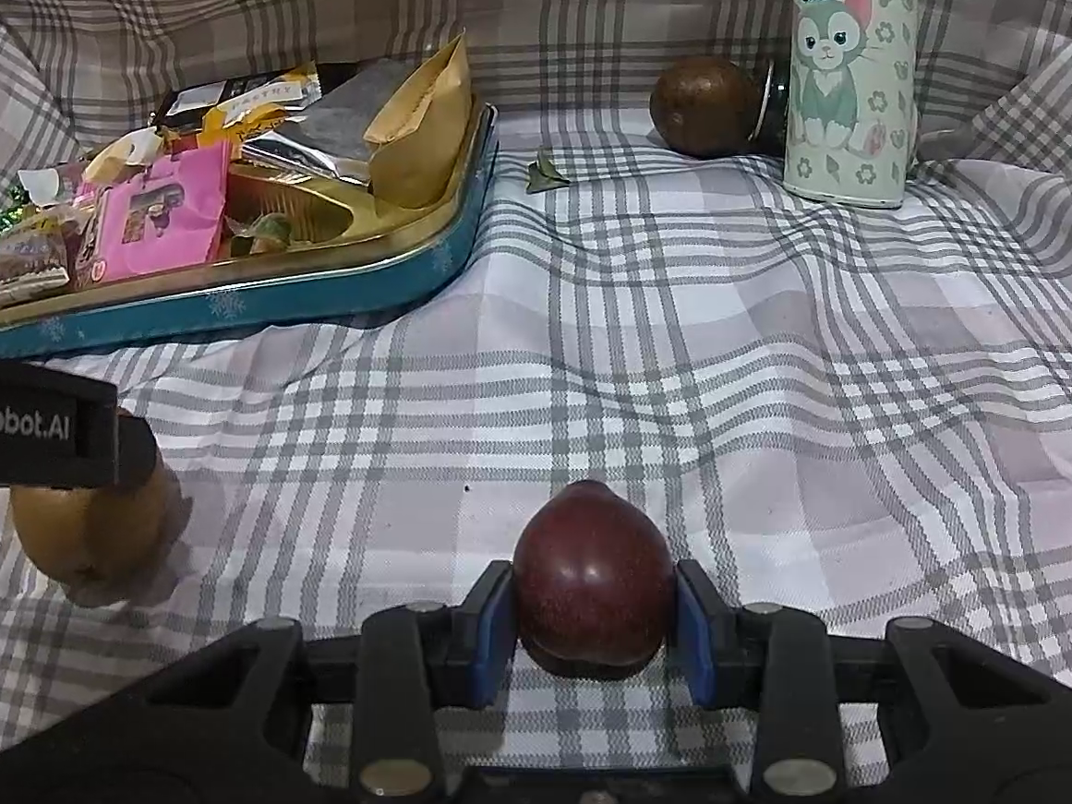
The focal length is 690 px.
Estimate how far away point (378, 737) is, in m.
0.06
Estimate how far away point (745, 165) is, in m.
0.34
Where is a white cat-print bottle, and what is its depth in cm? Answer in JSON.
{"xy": [852, 36], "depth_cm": 27.1}
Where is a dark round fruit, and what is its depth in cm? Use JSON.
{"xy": [704, 106], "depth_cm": 34.3}
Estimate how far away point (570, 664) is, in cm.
15.4
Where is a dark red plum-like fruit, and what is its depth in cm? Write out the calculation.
Position in the image: (594, 577)
Opposite edges: (514, 580), (673, 580)
Size in the image = 673 - 514 = 159 px
True size ≈ 3.1 cm
Depth = focal length * true size / size in the image = 690 * 3.1 / 159 = 13.5 cm
